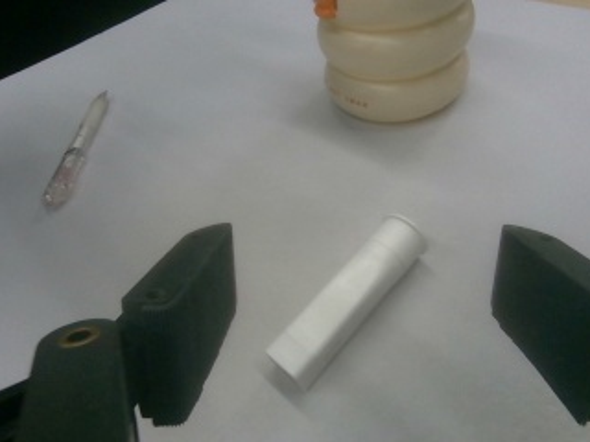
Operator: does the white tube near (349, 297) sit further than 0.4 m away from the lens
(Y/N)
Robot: N.
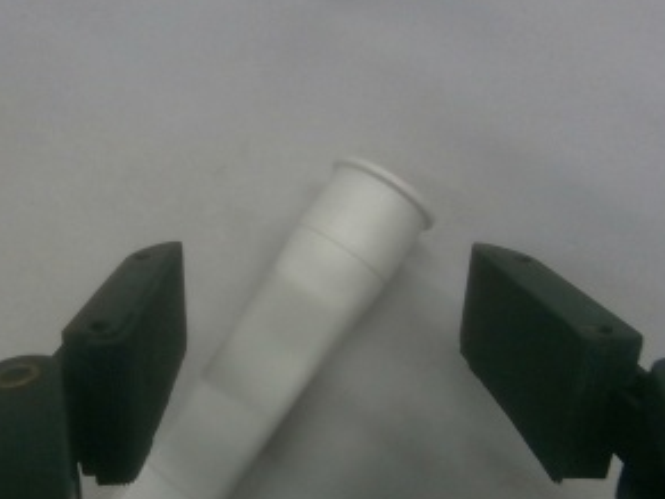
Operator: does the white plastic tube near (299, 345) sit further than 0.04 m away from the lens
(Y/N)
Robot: Y.
